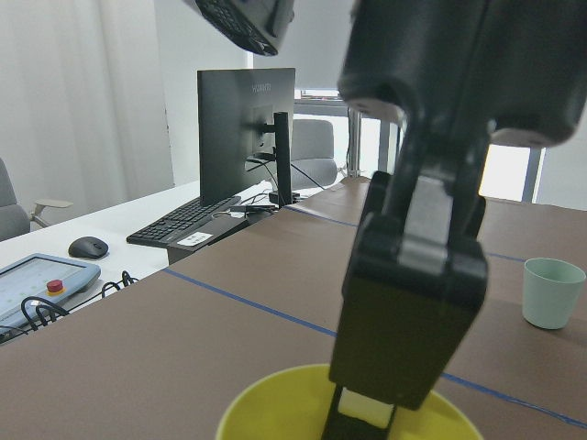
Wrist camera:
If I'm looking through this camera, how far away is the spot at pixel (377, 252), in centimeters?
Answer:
Approximately 10.2 cm.
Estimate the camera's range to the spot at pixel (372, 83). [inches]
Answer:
Approximately 4.9 in.
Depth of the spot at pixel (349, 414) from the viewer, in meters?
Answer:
Approximately 0.167 m.
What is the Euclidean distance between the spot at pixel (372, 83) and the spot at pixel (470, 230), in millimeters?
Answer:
Approximately 54 mm.
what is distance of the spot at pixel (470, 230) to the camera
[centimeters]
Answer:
Approximately 13.1 cm.
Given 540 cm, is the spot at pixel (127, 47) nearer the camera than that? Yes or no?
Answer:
Yes.
